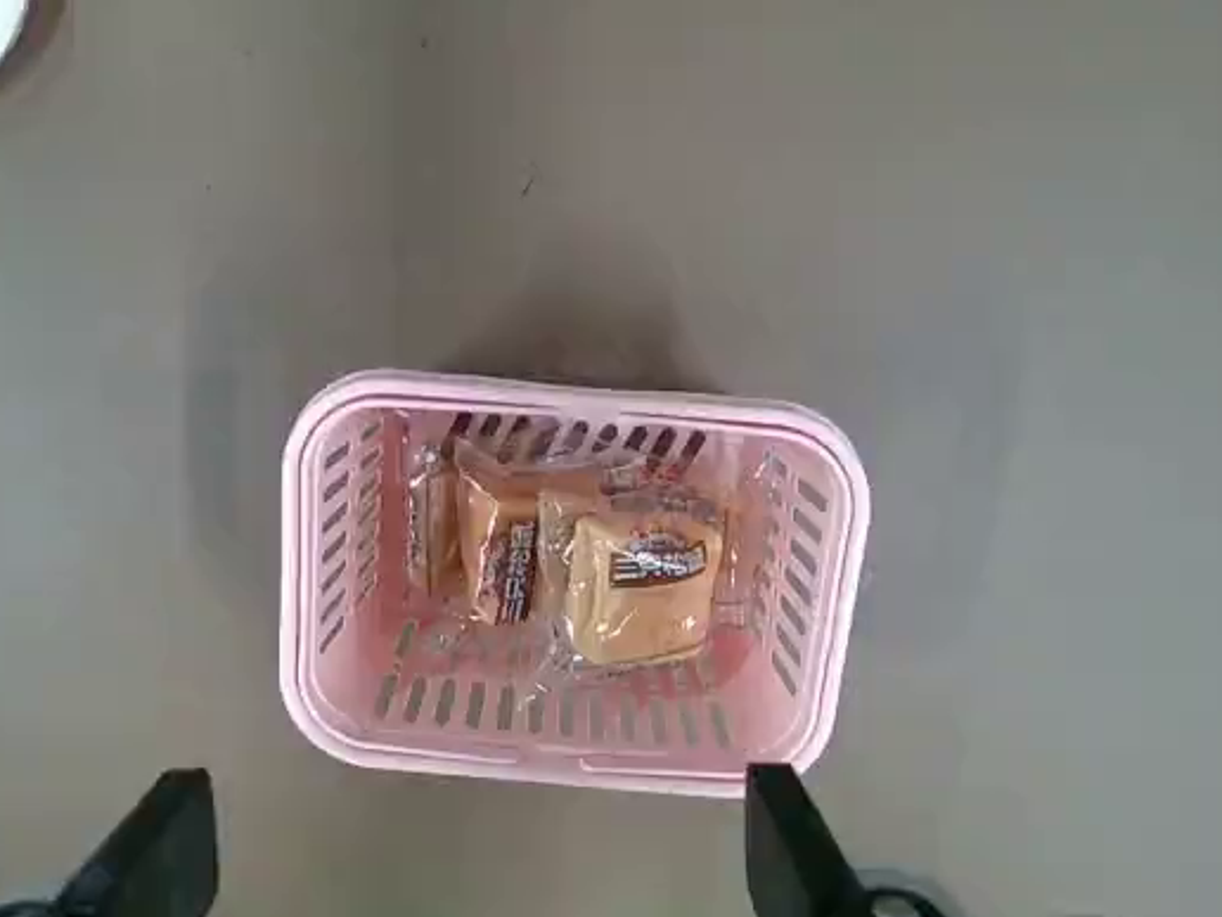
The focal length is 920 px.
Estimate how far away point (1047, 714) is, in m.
0.60
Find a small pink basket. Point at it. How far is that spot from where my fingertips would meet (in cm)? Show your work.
Where the fingertips would meet: pixel (487, 771), depth ≈ 15.6 cm
Small pink basket: pixel (380, 693), depth ≈ 50.5 cm
Ahead = object depth - fingertip depth = 50.5 - 15.6 = 34.9 cm
Right of the fingertips ≈ -7.9 cm
Down from the fingertips ≈ 8.0 cm
Total distance = sqrt(ahead^2 + right^2 + down^2) = sqrt(34.9^2 + (-7.9)^2 + 8.0^2) = 36.7 cm
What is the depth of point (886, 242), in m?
0.54
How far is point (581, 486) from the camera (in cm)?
50.3
